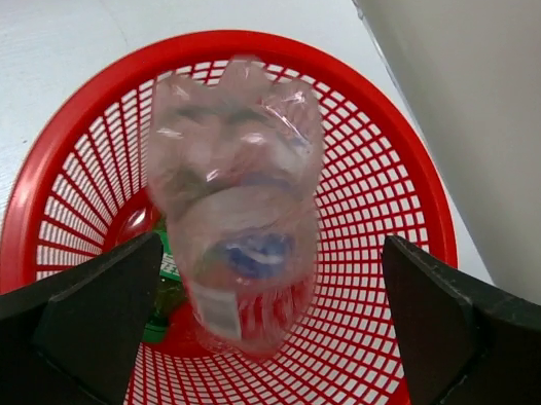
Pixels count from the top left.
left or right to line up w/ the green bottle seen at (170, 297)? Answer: left
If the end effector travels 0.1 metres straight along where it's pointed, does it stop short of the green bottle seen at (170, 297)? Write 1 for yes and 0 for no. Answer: 0
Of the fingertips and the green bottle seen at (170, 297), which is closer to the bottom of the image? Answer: the green bottle seen at (170, 297)
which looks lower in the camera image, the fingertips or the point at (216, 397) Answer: the point at (216, 397)
